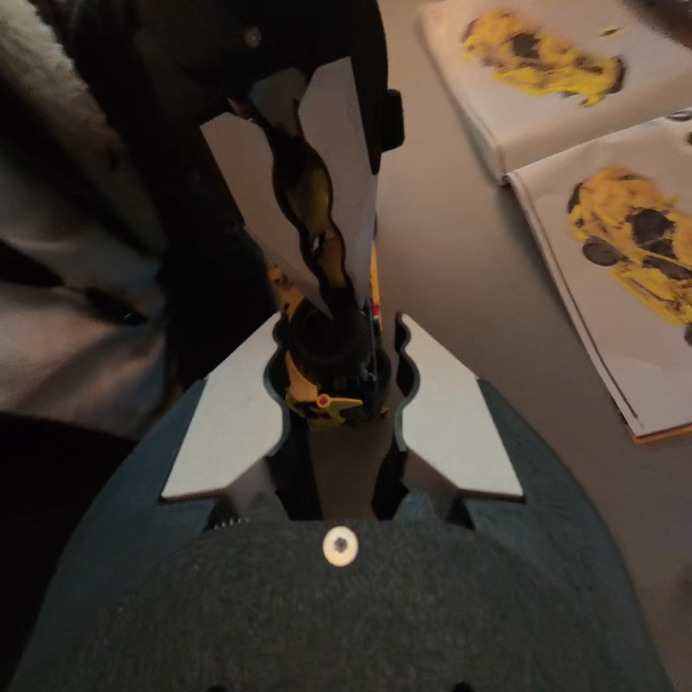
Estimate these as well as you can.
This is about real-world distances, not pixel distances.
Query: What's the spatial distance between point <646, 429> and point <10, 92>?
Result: about 48.5 centimeters
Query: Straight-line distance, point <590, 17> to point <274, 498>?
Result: about 54.6 centimeters
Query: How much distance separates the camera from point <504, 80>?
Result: about 31.7 centimeters
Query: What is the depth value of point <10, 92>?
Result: about 17.2 centimeters
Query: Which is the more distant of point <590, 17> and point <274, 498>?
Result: point <590, 17>
